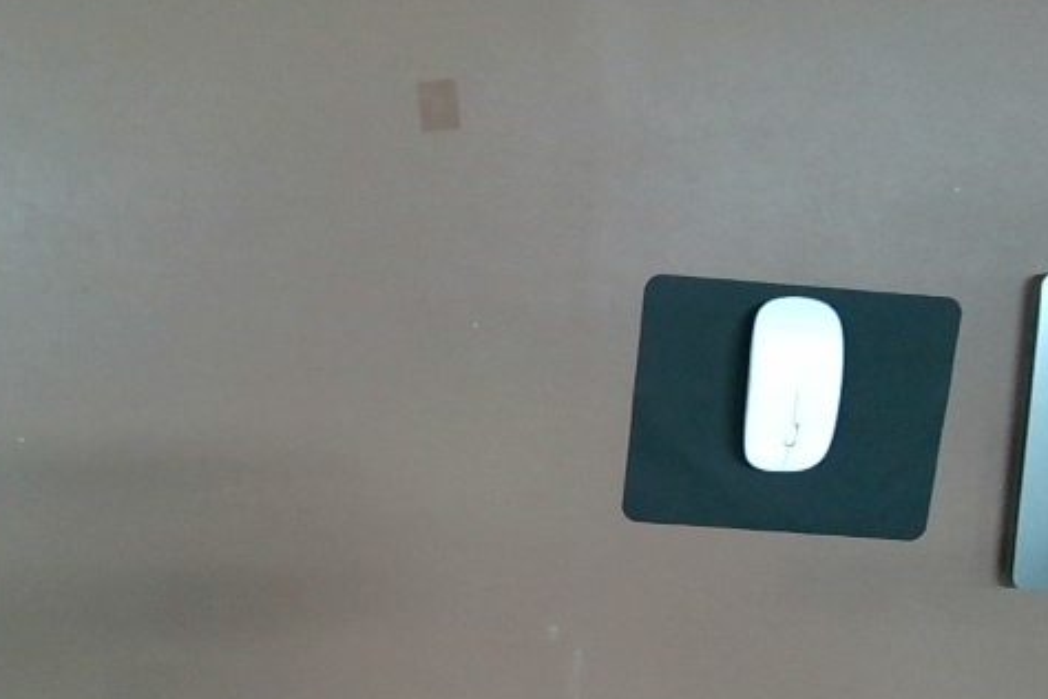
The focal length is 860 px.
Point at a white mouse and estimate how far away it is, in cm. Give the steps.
Location: (799, 337)
Edges: (788, 469), (801, 297)
Span in the image = sqrt((801 - 788)**2 + (469 - 297)**2) = 172 px
Physical span ~ 11.0 cm
Distance from the camera = focal length * physical span / span in the image = 860 * 11.0 / 172 = 55.0 cm
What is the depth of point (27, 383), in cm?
55.7
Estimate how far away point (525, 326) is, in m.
0.551
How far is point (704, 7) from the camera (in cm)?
51.8
